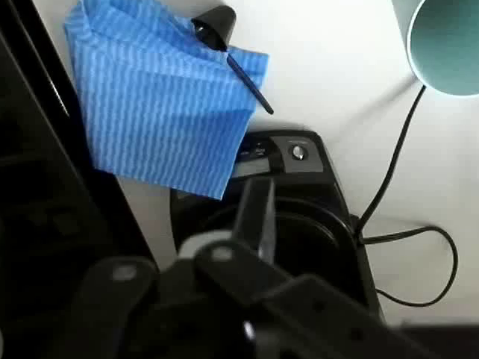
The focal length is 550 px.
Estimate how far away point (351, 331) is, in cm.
8.5
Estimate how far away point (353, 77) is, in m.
0.48
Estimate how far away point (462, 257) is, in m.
0.64
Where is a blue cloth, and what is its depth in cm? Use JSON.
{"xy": [168, 103], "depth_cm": 46.0}
